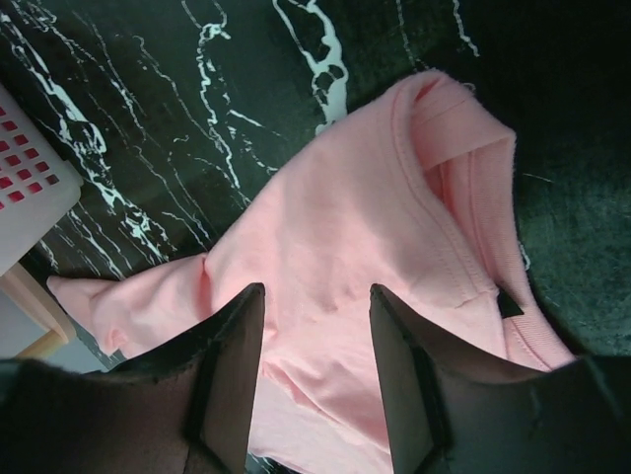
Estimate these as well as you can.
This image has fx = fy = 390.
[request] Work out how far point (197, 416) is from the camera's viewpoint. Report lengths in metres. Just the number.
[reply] 0.070
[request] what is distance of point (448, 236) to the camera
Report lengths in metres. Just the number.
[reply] 0.136
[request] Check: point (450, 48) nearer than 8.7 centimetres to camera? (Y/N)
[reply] N.
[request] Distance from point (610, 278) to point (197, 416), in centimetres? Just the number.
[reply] 13.6
